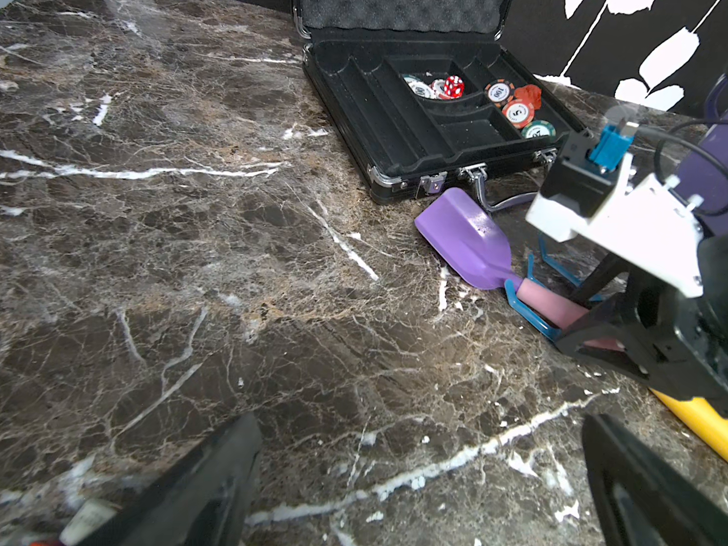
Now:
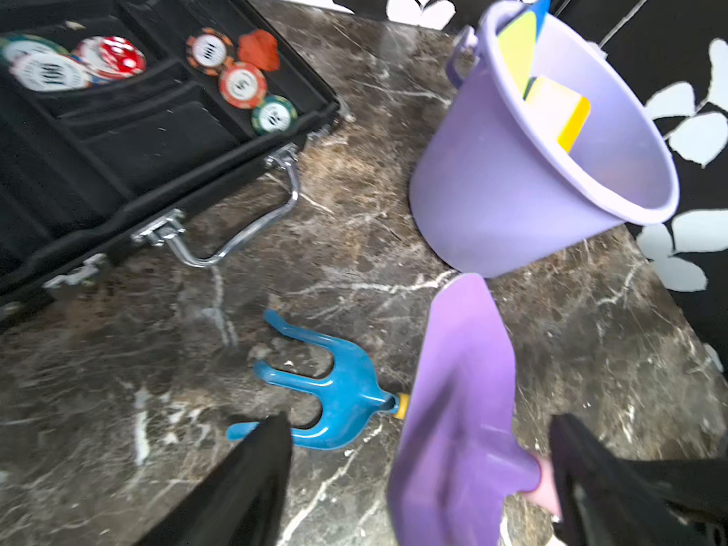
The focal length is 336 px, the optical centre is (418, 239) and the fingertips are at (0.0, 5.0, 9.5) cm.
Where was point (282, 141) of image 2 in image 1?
[546, 145]
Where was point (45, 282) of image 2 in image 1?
[421, 176]
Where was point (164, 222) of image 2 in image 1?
[476, 167]
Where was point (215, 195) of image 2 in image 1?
[499, 168]
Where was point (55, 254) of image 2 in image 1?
[429, 162]
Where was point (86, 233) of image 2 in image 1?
[443, 158]
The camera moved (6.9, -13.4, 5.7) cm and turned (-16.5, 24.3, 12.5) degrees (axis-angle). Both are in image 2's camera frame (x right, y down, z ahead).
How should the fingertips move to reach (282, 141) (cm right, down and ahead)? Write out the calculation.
Match in image 1: (546, 145)
Lens distortion: small
Corrected for the turn = (546, 145) rotated by (16.5, -24.3, -12.5) degrees = (369, 24)
Disparity in y = 24 - 141 = -117 px
Pixels from centre = 24 - 239 = -215 px
Depth = (focal length · move down - pixels from centre · move ahead) / disparity = (336 · (-13.4) - (-215) · 5.7) / (-117) = (-4502.4 - (-1225.5)) / (-117) = -3276.9 / (-117) = 28.0 cm
Right of the camera ≈ -11.3 cm
Down from the camera ≈ -7.6 cm
Offset = (right, down, depth) - fingertips = (-11.3, -7.6, 28.0) - (0.0, 5.0, 9.5) = (-11.3, -12.6, 18.5) cm
Between the fingers? no
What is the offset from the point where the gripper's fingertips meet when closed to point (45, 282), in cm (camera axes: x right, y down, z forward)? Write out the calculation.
Match in image 1: (421, 176)
Lens distortion: small
Corrected for the turn = (421, 176) rotated by (16.5, -24.3, -12.5) degrees = (231, 72)
Disparity in y = 72 - 282 = -210 px
Pixels from centre = 72 - 239 = -167 px
Depth = (focal length · move down - pixels from centre · move ahead) / disparity = (336 · (-13.4) - (-167) · 5.7) / (-210) = (-4502.4 - (-951.9)) / (-210) = -3550.5 / (-210) = 16.9 cm
Right of the camera ≈ -18.9 cm
Down from the camera ≈ 2.1 cm
Offset = (right, down, depth) - fingertips = (-18.9, 2.1, 16.9) - (0.0, 5.0, 9.5) = (-18.9, -2.9, 7.4) cm
Between the fingers? no
